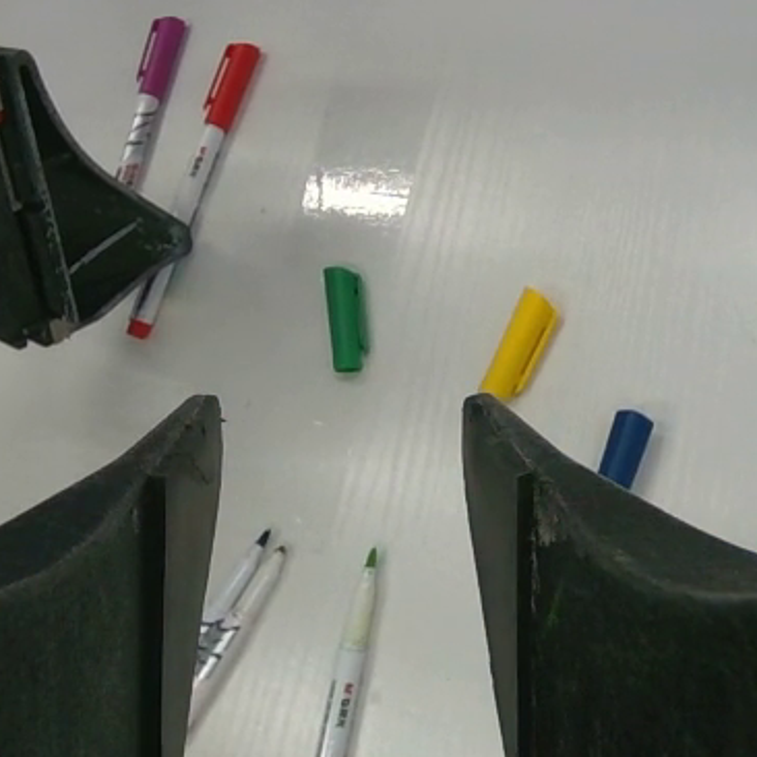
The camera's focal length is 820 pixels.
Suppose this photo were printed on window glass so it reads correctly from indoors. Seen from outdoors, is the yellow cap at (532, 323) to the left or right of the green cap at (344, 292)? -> Left
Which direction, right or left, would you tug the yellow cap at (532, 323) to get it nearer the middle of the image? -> Left
